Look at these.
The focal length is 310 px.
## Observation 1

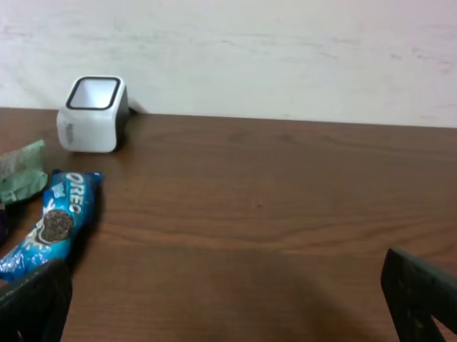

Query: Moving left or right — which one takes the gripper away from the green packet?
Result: right
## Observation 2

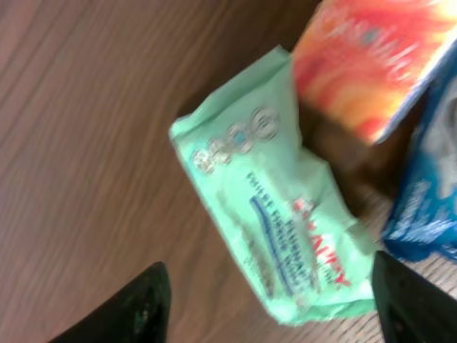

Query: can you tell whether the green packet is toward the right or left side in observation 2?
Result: right
